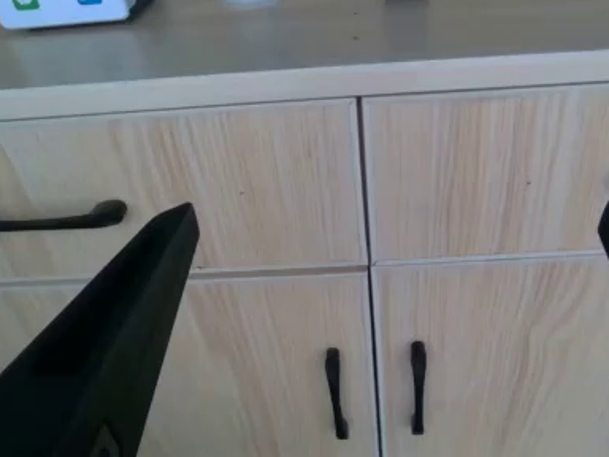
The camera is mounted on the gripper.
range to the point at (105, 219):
28 cm.
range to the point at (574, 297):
35 cm.
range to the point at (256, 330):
36 cm.
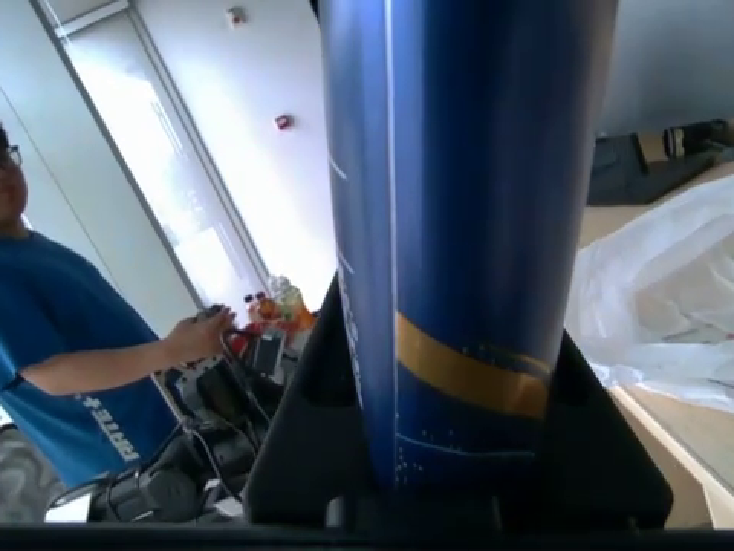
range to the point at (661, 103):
69 cm.
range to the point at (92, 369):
100 cm.
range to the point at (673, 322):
39 cm.
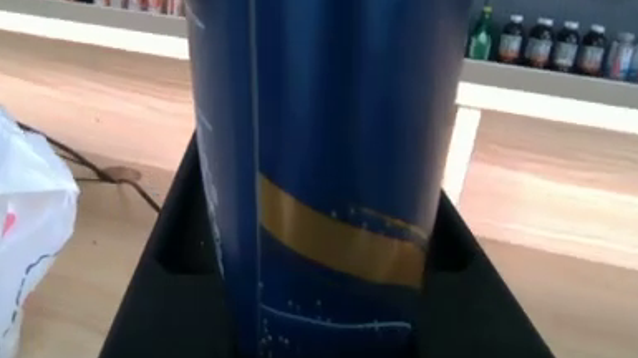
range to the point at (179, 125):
56 cm.
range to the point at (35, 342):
32 cm.
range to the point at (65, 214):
32 cm.
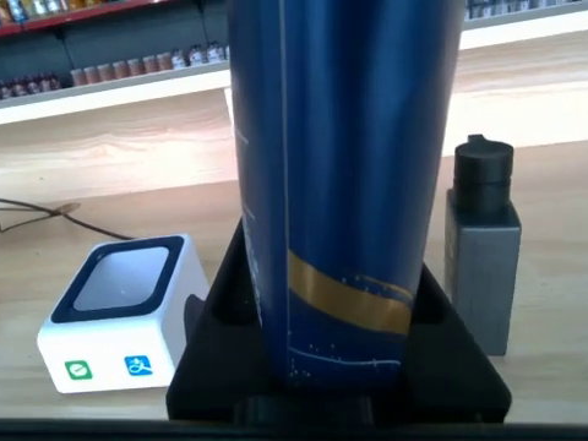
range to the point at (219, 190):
54 cm.
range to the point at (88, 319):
20 cm.
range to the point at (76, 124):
56 cm.
